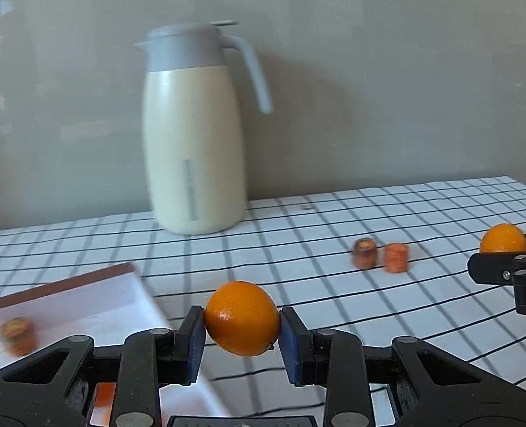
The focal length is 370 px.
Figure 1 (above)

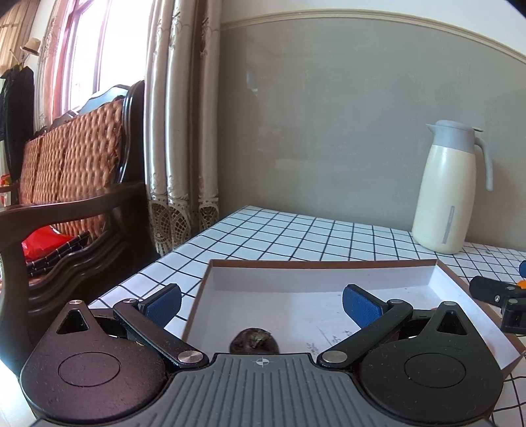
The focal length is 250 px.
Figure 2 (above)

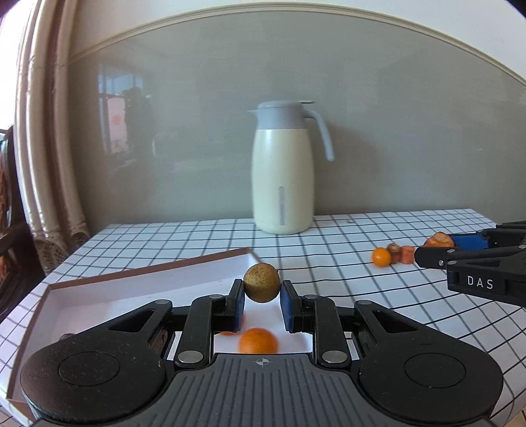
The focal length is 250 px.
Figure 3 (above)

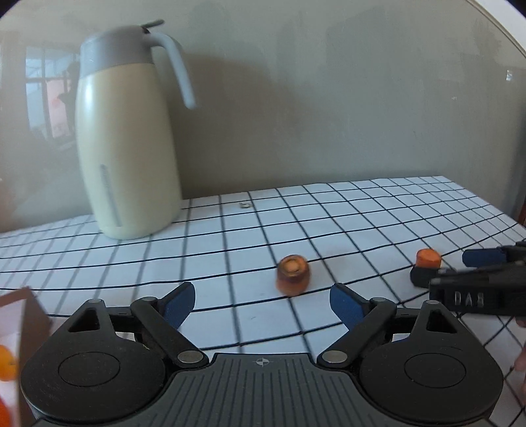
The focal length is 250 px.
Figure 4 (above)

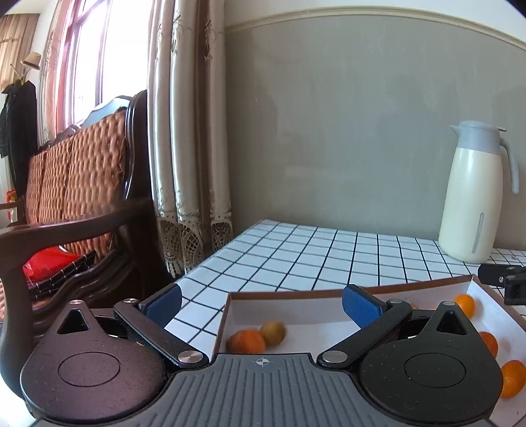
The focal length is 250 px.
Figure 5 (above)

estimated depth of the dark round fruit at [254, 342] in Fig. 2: 19.9 cm
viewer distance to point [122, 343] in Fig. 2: 6.0 cm
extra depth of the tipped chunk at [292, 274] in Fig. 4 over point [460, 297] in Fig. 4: 7.1 cm
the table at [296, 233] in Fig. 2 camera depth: 50.7 cm
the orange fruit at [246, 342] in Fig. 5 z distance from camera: 20.4 cm
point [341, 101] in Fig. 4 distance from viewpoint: 38.2 cm
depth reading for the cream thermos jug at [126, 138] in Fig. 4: 23.4 cm
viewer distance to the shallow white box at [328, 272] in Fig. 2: 30.4 cm
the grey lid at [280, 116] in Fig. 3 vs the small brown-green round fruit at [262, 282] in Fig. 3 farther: the grey lid
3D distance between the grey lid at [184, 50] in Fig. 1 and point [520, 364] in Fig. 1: 48.2 cm
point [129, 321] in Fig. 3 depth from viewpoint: 7.8 cm
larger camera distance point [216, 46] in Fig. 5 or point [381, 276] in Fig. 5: point [216, 46] in Fig. 5
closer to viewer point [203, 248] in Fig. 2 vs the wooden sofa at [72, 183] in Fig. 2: point [203, 248] in Fig. 2
